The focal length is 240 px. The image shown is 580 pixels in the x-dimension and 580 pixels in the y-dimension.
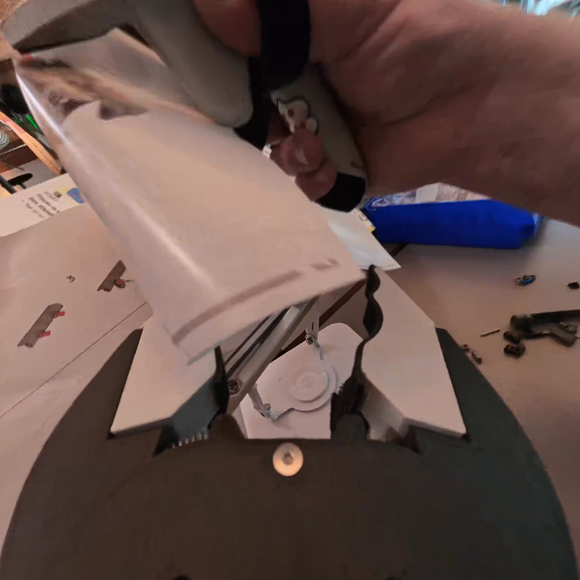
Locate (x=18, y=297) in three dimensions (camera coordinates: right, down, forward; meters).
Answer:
(-0.195, 0.006, 0.175)

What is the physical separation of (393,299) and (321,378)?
0.972ft

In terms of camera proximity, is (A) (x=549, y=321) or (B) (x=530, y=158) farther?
(A) (x=549, y=321)

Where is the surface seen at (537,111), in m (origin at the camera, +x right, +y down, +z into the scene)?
(0.120, -0.087, 0.118)

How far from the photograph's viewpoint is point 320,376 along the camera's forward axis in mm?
371

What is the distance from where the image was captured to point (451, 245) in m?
0.50

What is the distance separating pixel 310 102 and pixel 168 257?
109mm

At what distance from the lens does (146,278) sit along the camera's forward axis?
0.07 metres

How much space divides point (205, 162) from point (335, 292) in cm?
47.0

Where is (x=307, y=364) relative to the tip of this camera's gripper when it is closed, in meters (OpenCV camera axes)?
(0.028, 0.139, 0.252)

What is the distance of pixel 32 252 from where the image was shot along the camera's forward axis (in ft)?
0.61

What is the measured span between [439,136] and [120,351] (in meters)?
0.17

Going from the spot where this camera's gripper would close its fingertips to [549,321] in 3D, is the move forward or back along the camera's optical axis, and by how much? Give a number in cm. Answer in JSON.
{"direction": "forward", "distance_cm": 16.1}

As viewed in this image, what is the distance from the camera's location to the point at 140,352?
78 millimetres

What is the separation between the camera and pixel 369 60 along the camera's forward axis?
0.10m

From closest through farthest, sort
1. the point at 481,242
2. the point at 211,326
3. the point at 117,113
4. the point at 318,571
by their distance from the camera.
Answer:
1. the point at 318,571
2. the point at 211,326
3. the point at 117,113
4. the point at 481,242

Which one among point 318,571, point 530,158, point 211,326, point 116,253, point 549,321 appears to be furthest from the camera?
point 549,321

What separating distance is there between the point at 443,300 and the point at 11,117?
5737 mm

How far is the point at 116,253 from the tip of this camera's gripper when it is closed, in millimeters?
158

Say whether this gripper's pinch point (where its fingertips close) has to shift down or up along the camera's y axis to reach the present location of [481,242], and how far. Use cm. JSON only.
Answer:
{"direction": "up", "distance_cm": 7.4}

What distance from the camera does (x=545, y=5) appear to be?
3.14 metres

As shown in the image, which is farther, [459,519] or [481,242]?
[481,242]

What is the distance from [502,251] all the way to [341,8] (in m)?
0.51

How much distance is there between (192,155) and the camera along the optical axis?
0.266ft

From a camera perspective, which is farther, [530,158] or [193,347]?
[530,158]

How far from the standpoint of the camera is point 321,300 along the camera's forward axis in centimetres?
52.7

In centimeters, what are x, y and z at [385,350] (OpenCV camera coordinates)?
(3.1, 2.0, 7.8)
